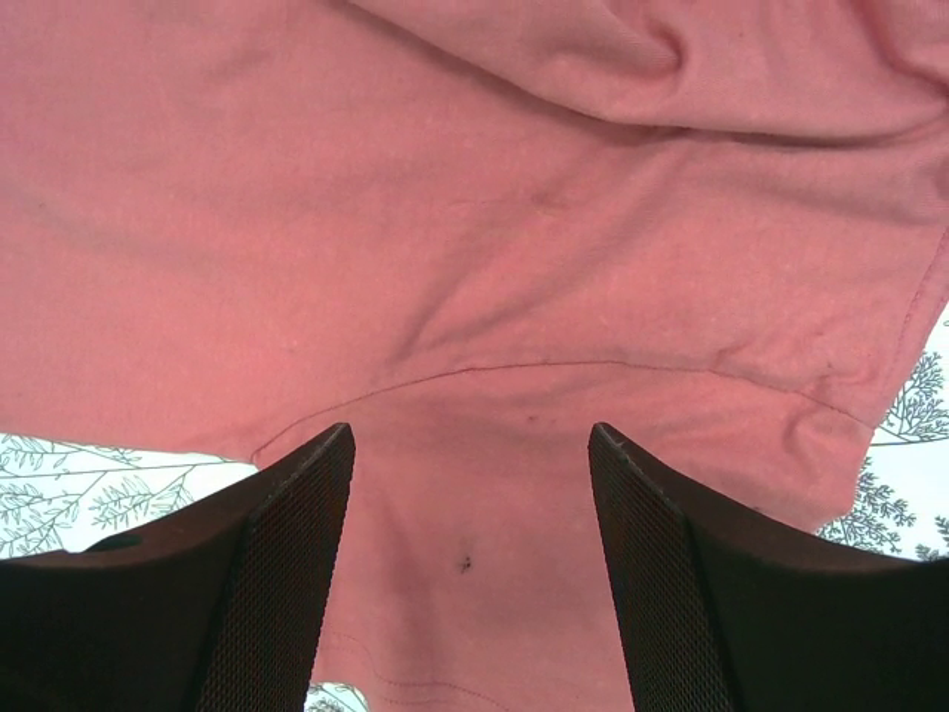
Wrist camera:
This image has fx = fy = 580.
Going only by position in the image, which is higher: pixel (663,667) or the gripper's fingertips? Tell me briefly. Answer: The gripper's fingertips are higher in the image.
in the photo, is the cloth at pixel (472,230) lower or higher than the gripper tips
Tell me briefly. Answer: The cloth at pixel (472,230) is higher in the photo.
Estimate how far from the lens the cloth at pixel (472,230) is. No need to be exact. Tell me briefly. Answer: Around 21 cm.
